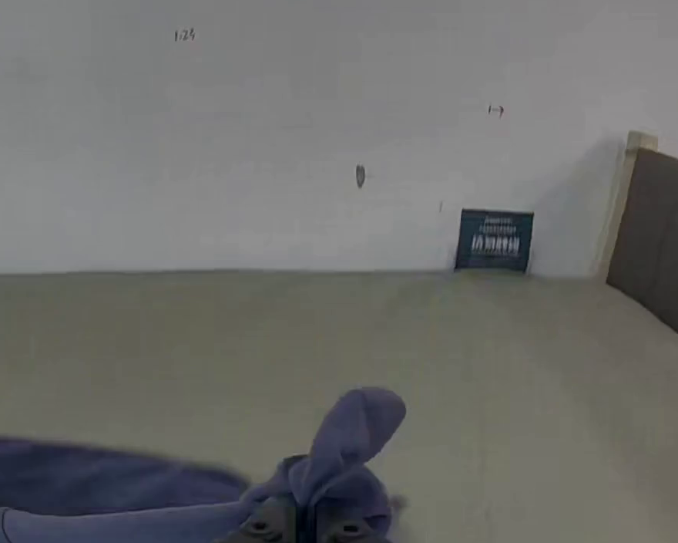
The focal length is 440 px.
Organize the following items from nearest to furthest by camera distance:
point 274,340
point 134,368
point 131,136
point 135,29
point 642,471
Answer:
point 642,471
point 134,368
point 274,340
point 135,29
point 131,136

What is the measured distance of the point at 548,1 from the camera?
74.1cm

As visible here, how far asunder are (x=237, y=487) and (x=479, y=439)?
10.29 inches

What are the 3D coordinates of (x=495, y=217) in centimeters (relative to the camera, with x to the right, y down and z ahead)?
(34.5, -12.3, 92.4)

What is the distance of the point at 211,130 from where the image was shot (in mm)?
803

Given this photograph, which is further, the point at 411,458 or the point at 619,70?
the point at 619,70

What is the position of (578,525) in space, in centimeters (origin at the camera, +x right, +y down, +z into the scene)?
(23.1, 23.1, 32.5)

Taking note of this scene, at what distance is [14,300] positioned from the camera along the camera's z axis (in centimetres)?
70.9

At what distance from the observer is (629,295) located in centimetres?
79.6

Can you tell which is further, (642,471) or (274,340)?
(274,340)

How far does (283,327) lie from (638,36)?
101.0cm

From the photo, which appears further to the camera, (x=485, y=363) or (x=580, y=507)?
(x=485, y=363)

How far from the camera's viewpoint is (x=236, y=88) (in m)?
0.774

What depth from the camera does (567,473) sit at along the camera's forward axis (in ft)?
1.266

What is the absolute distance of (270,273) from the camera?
2.865 feet

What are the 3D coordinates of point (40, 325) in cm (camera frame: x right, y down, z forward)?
(-50.4, 8.3, 62.2)

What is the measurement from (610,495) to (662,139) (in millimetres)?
927

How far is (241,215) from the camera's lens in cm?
87.7

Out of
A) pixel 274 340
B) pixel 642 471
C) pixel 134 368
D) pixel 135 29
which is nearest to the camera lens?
pixel 642 471

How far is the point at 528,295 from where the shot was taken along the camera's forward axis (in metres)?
0.807

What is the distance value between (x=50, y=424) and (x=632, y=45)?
4.200 feet

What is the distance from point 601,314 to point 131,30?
1030mm

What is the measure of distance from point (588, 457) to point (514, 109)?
693 mm
